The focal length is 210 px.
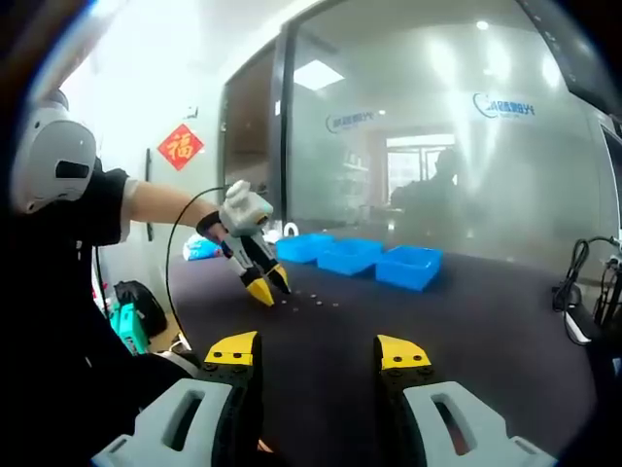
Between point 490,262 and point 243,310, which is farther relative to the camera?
point 490,262

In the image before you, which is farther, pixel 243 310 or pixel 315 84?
pixel 315 84

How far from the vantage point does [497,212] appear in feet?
1.558

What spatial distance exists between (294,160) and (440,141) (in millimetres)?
714

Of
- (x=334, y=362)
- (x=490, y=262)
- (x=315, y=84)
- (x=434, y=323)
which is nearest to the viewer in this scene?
(x=334, y=362)

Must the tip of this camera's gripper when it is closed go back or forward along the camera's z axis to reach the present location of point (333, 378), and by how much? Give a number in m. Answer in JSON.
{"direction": "forward", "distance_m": 0.046}

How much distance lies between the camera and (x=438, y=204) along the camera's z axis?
1.997ft

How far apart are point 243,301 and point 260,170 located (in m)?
1.195

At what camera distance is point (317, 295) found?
1.227 feet

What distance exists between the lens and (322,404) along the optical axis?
14.2 cm

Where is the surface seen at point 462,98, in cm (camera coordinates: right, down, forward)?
(47.7, -48.2, 45.3)

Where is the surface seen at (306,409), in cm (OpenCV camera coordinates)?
(-1.3, 14.8, 13.6)

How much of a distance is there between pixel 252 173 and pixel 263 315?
4.404 feet

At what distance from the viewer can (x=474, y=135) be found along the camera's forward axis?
469mm

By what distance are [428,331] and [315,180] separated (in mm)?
838

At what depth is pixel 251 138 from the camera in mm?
1358

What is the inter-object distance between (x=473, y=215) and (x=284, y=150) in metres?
0.939

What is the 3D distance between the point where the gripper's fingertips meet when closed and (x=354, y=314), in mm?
186

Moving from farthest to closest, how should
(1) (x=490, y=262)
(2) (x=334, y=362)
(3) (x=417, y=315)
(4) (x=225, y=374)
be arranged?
(1) (x=490, y=262), (3) (x=417, y=315), (2) (x=334, y=362), (4) (x=225, y=374)

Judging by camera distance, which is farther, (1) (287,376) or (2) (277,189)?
(2) (277,189)

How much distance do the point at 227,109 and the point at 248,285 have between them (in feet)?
6.455

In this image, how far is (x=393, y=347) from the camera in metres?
0.084

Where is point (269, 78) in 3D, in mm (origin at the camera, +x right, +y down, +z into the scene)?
(-376, -1165, 1110)

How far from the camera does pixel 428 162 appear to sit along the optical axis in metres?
0.602

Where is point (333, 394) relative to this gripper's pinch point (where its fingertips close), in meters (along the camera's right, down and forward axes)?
(0.000, 0.088, 0.025)

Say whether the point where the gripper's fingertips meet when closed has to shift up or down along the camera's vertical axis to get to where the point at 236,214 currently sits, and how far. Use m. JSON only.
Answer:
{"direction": "up", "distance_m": 0.095}

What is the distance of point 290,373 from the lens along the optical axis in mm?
183
